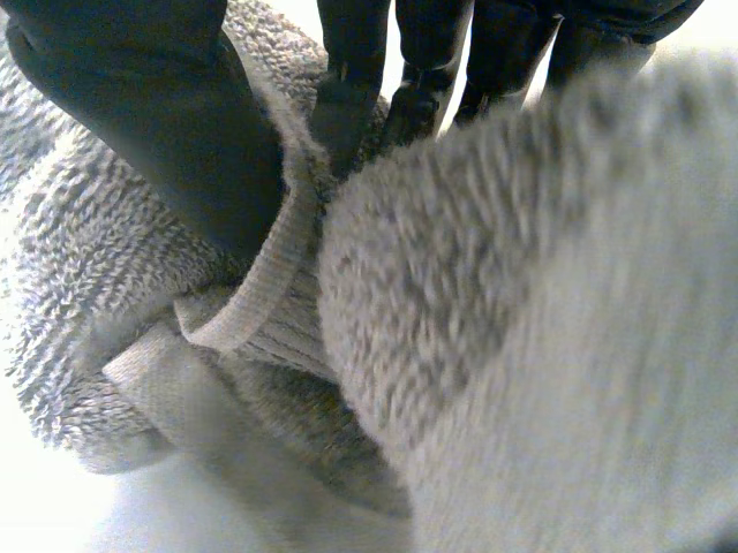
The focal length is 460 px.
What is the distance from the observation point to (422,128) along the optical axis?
0.14 m
